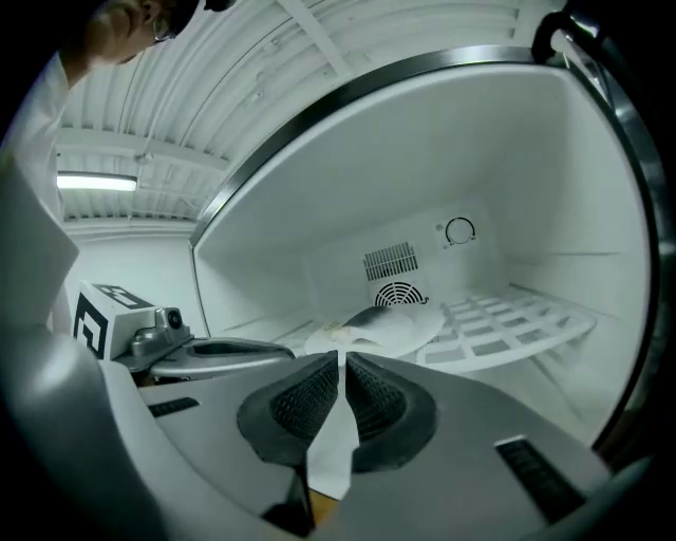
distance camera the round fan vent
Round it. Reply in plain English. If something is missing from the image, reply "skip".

Roughly 27 cm.

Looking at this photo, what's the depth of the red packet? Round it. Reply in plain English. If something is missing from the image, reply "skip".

skip

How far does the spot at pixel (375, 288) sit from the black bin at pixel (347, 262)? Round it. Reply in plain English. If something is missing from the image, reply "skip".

skip

